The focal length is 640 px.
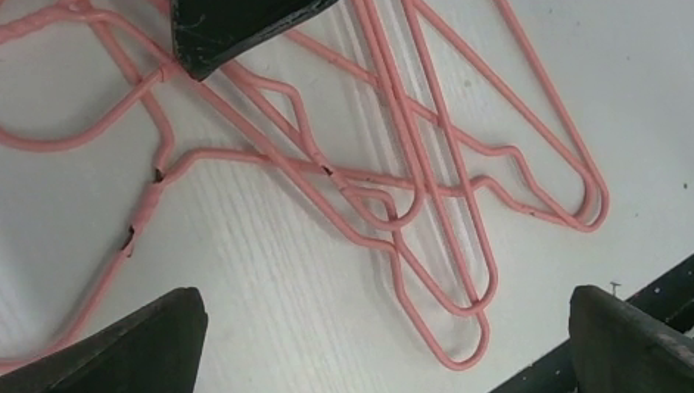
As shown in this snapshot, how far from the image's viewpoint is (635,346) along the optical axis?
104 millimetres

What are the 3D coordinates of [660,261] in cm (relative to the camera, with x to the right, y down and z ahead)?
(19.4, 4.0, 37.7)

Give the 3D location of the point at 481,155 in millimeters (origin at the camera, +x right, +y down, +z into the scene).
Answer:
(68, -20, 316)

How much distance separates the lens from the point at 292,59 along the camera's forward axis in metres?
0.273

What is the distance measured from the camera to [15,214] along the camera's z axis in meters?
0.228

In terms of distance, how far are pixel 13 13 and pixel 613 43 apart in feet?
0.976

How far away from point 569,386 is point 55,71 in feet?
0.980

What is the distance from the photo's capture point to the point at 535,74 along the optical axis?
1.088ft

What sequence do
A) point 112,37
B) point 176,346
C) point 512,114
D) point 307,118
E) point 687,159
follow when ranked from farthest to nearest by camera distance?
point 687,159, point 512,114, point 307,118, point 112,37, point 176,346

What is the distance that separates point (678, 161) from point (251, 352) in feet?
0.943

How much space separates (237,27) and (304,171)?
8.2 centimetres

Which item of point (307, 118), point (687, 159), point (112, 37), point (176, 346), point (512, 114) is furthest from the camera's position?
point (687, 159)

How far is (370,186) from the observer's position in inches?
11.36

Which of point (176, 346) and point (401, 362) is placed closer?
point (176, 346)

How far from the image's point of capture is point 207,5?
0.683 ft

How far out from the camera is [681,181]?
0.385m

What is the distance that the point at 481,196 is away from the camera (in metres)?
0.316

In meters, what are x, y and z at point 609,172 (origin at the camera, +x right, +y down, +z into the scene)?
(0.151, -0.014, 0.356)

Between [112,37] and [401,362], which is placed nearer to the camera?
[112,37]

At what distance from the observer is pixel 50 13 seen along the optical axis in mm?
233

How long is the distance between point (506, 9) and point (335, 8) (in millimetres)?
95
